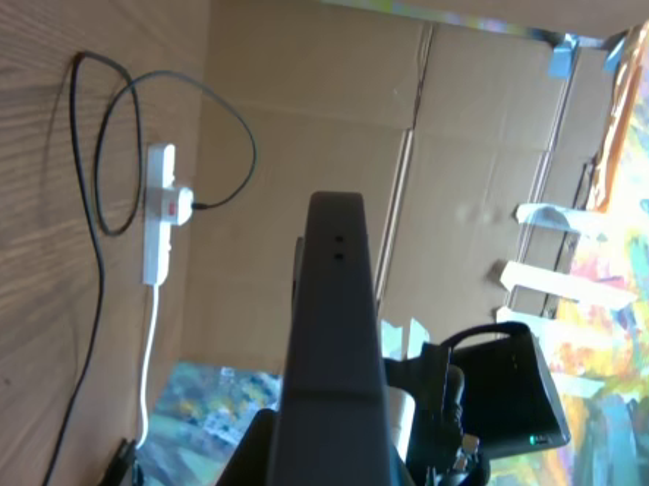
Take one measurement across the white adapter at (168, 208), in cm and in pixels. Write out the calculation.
Actual span: about 20.3 cm
Edge pixels: (166, 277), (171, 144)
Span in the image = sqrt((171 - 166)^2 + (277 - 144)^2) = 133 px
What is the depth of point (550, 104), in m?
1.01
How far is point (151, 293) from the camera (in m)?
0.77
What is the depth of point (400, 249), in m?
1.07
